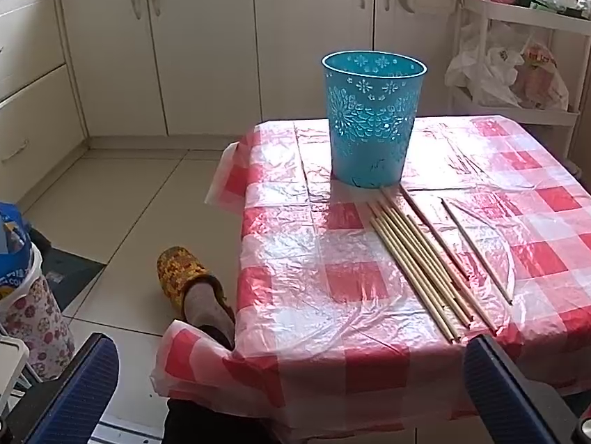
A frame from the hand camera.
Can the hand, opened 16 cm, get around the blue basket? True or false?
true

